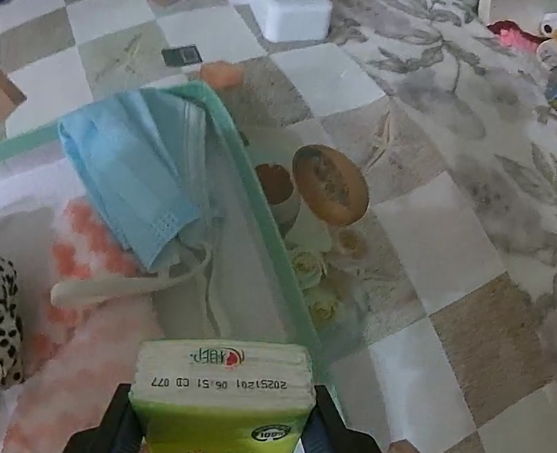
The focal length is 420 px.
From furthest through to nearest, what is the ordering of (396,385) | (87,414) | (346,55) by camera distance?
1. (346,55)
2. (396,385)
3. (87,414)

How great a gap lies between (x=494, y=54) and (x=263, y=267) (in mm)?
301

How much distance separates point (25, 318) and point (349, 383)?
0.507 ft

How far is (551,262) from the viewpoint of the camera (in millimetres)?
236

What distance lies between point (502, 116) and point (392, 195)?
0.140 metres

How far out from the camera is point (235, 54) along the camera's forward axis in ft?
0.919

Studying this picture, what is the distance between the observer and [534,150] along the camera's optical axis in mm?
278

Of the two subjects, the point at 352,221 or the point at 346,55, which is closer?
the point at 352,221

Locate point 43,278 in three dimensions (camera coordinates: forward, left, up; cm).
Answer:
(19.1, 11.9, -2.4)

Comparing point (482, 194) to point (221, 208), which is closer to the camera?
point (221, 208)

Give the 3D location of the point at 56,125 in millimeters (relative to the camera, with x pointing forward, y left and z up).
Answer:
(205, 118, 59)

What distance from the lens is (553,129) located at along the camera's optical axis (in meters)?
0.295

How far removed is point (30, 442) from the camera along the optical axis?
0.126 meters

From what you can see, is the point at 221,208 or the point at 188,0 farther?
the point at 188,0

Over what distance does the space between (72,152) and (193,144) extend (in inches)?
2.39

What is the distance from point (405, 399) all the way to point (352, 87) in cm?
19.8

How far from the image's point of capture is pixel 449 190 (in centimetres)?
23.7

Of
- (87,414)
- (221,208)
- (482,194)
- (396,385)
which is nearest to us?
(87,414)

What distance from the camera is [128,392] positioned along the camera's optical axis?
98 mm

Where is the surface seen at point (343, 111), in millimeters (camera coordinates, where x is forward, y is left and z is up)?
(265, -43, 74)

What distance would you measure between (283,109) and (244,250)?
10.2cm

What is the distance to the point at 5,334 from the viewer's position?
0.136 meters

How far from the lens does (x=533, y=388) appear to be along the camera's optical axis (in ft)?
0.649
